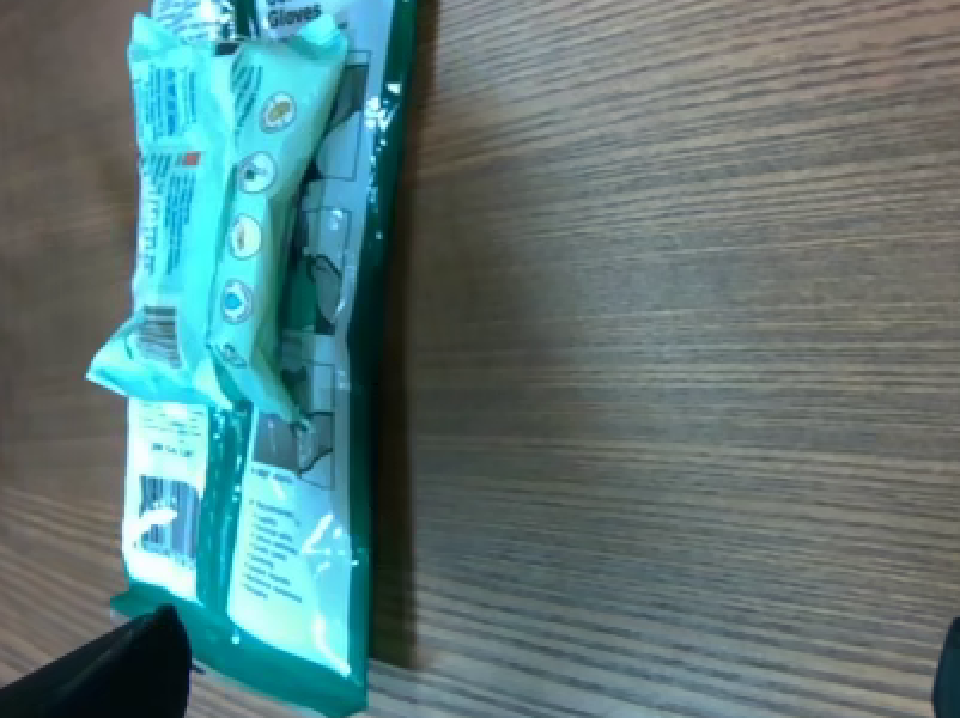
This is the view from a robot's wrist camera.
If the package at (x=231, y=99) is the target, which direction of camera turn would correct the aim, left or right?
left
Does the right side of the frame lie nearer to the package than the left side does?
no
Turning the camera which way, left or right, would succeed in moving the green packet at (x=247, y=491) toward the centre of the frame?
left
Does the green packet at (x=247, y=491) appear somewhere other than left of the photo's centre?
no
